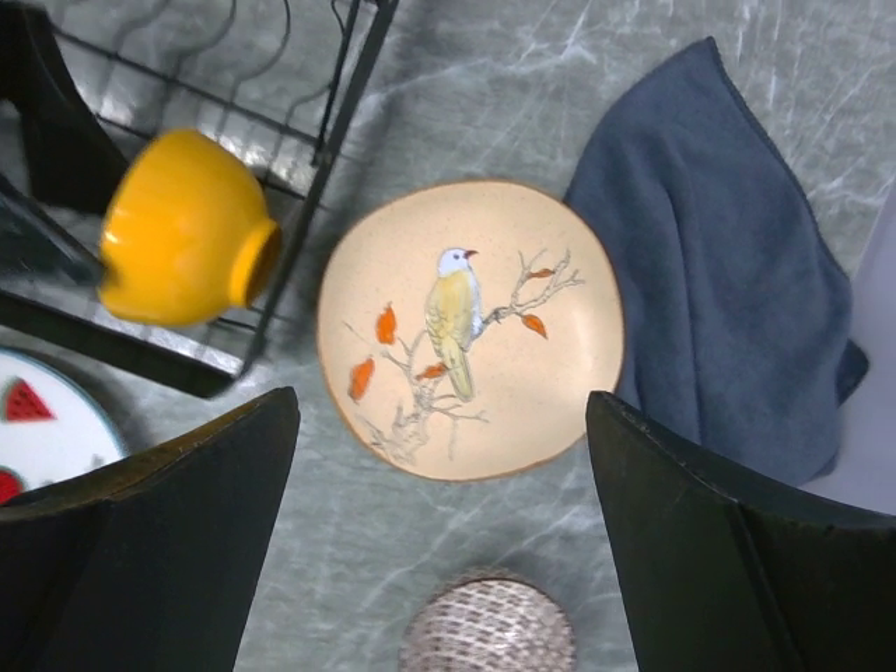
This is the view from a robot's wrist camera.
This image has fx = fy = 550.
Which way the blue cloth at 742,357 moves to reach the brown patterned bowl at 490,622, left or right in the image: left.
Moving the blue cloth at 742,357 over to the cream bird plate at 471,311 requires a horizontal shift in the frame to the left.
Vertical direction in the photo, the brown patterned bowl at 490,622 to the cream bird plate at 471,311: up.
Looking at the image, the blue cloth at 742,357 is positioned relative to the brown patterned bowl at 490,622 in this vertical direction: up.
